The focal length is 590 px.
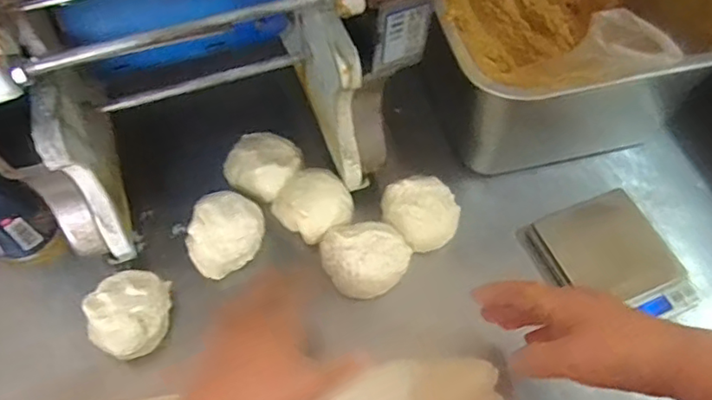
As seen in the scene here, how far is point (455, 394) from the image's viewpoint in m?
0.455

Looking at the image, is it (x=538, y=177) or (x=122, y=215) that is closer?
(x=122, y=215)

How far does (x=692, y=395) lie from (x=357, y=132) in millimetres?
316

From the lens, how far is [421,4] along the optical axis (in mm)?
389

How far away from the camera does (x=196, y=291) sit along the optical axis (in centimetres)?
53.9

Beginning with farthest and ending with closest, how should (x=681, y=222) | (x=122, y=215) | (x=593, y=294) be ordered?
(x=681, y=222) → (x=122, y=215) → (x=593, y=294)

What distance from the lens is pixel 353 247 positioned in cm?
51.3

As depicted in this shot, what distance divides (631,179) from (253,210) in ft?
1.228

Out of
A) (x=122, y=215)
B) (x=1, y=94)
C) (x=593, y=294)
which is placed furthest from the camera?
(x=122, y=215)

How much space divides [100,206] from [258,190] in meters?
0.143

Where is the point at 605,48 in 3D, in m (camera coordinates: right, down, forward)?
(0.171, -0.104, 0.404)

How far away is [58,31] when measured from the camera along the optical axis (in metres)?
0.468

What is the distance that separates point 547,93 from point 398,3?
0.150 m

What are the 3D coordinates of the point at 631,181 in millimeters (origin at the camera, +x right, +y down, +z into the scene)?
(276, -19, 593)

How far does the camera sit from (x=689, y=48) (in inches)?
21.44

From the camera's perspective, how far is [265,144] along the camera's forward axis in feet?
1.885

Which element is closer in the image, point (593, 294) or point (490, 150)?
point (593, 294)

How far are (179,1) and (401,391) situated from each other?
36.1 cm

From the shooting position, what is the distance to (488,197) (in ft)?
1.934

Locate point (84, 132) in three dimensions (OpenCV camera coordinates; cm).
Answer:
(-21.5, -5.3, 46.8)

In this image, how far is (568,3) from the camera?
0.663 metres

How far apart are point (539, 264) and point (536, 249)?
0.014 metres

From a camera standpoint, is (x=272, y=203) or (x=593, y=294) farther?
(x=272, y=203)
